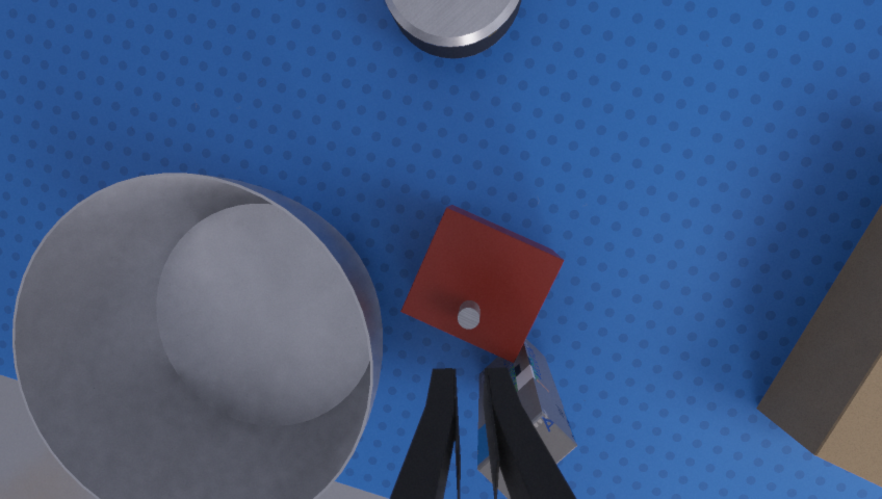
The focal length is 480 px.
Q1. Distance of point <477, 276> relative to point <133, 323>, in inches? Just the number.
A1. 9.6

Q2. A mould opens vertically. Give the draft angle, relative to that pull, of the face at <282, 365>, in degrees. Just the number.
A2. 90

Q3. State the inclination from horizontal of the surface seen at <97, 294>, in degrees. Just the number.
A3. 79

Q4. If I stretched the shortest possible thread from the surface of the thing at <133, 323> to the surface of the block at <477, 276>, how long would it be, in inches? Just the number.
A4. 0.5

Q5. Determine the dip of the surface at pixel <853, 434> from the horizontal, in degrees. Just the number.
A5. 0

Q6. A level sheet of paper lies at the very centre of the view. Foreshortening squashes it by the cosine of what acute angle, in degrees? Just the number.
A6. 9

